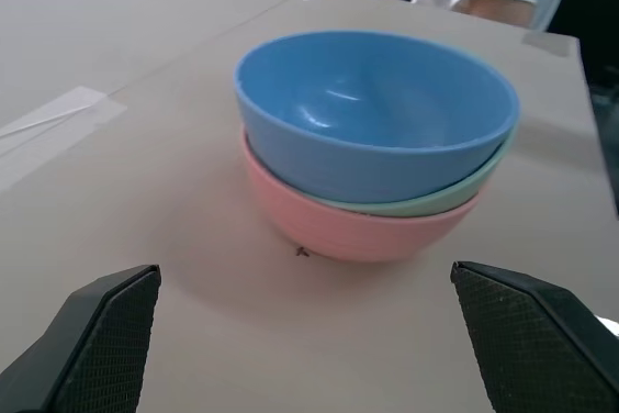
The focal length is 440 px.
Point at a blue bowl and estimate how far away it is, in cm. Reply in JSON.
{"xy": [357, 116], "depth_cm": 27.5}
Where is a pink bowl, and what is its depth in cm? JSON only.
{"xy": [337, 233], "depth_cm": 19.7}
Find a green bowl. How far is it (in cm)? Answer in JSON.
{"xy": [451, 197], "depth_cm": 18.5}
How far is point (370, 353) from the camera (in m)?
0.204
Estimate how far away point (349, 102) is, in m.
0.275
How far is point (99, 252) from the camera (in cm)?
23.9
